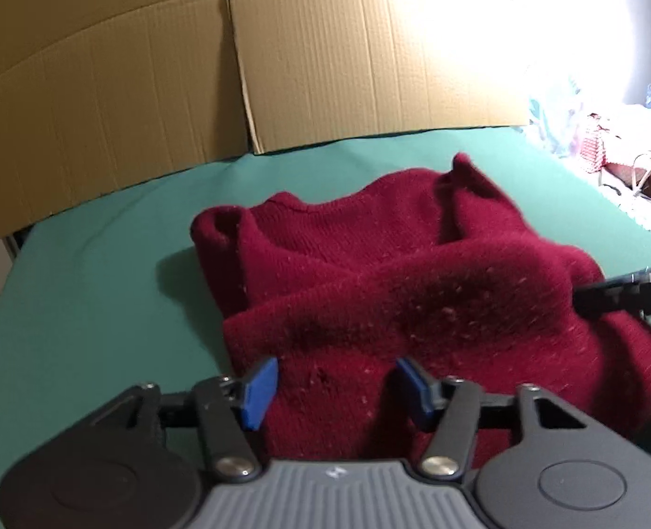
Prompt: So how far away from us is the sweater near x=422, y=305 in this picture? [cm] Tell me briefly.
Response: 15.2 centimeters or so.

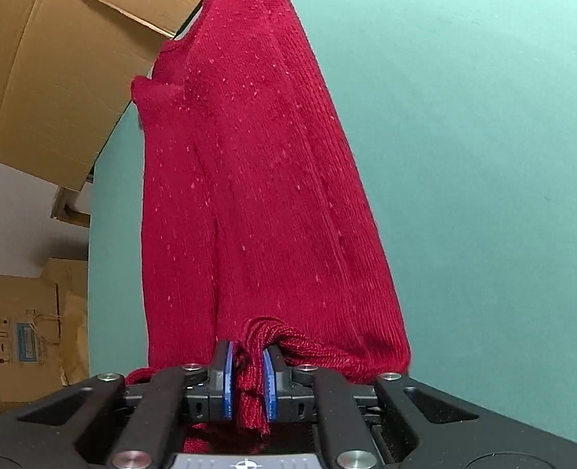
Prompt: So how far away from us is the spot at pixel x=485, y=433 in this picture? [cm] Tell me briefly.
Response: 6.3 centimeters or so.

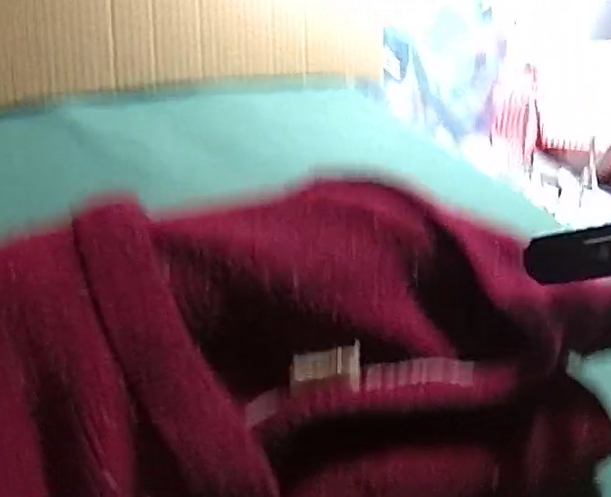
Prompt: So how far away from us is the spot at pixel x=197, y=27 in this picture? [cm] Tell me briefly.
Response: 56.8 centimeters or so.

